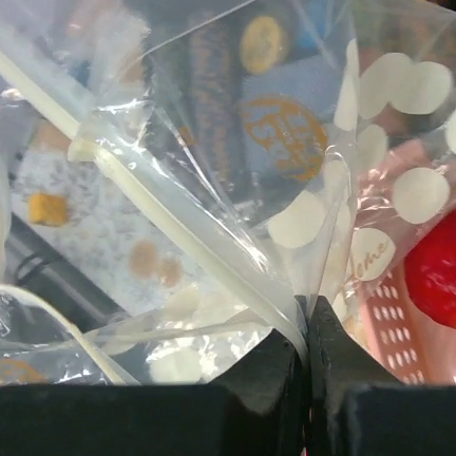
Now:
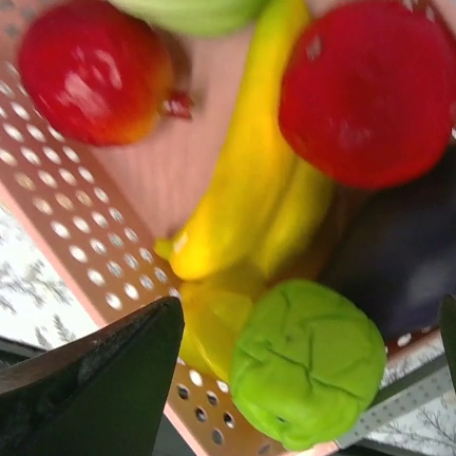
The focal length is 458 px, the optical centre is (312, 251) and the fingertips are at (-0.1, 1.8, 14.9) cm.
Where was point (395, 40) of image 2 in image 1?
out of view
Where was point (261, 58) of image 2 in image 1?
out of view
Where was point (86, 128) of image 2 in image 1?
[451, 313]
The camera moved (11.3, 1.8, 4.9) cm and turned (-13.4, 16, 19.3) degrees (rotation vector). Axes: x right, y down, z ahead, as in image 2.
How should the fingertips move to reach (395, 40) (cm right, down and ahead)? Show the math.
Same point in image 1: out of view, so can't triangulate
Depth by eye ≈ 16.1 cm
Right of the camera = (x − centre x) × depth / focal length = (395 − 312) × 16.1 / 458 = 2.9 cm
Down from the camera = (y − centre y) × depth / focal length = (40 − 251) × 16.1 / 458 = -7.4 cm
Offset = (right, down, depth) − fingertips = (2.9, -7.4, 16.1) − (-0.1, 1.8, 14.9) = (3.0, -9.2, 1.2) cm
Would closing now pinch that exact spot? no
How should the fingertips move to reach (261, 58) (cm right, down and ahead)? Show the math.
Same point in image 1: out of view, so can't triangulate
Depth by eye ≈ 20.6 cm
Right of the camera = (x − centre x) × depth / focal length = (261 − 312) × 20.6 / 458 = -2.3 cm
Down from the camera = (y − centre y) × depth / focal length = (58 − 251) × 20.6 / 458 = -8.7 cm
Offset = (right, down, depth) − fingertips = (-2.3, -8.7, 20.6) − (-0.1, 1.8, 14.9) = (-2.2, -10.5, 5.7) cm
Would closing now pinch that exact spot? no
